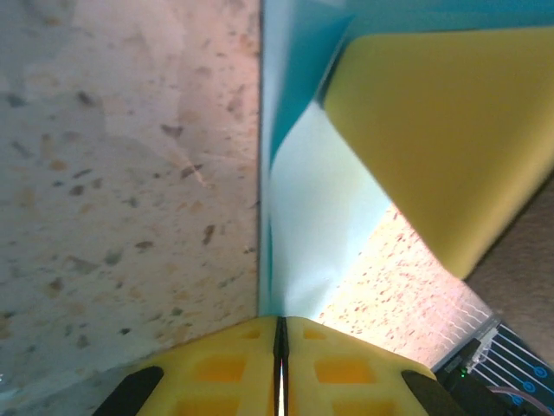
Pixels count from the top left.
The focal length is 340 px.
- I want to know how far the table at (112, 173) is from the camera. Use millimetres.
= 47
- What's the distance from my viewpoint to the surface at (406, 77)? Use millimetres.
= 50
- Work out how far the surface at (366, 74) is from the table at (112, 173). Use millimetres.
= 43
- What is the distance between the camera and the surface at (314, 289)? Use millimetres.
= 101
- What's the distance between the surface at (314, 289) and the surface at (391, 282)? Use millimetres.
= 56
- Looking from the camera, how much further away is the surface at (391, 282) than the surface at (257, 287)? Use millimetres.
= 60
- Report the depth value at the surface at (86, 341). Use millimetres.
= 57
